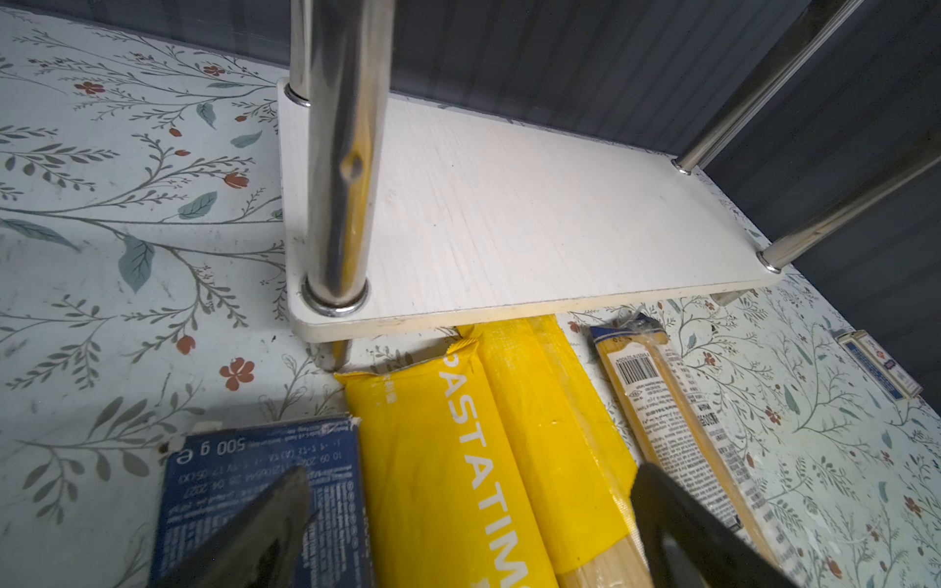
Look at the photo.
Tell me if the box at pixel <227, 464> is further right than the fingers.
No.
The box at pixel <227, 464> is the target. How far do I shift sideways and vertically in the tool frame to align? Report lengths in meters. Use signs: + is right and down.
-0.097, 0.028
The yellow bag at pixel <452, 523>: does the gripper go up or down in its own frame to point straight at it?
down
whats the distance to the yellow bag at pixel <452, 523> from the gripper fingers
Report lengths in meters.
0.077
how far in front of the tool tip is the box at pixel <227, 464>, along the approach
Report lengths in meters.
0.026
